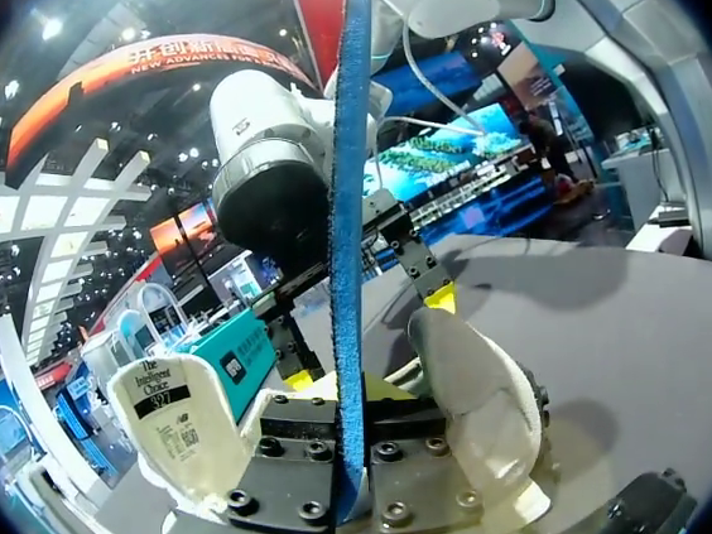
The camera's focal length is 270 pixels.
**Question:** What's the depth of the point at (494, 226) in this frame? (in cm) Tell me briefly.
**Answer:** Close to 233.5 cm.

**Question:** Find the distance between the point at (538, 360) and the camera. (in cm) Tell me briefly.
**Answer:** 17.9 cm or so.

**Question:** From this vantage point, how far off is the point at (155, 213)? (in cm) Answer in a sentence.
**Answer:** It's roughly 529.3 cm from the lens.

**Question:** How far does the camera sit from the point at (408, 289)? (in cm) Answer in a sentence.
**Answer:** I'd say 59.5 cm.

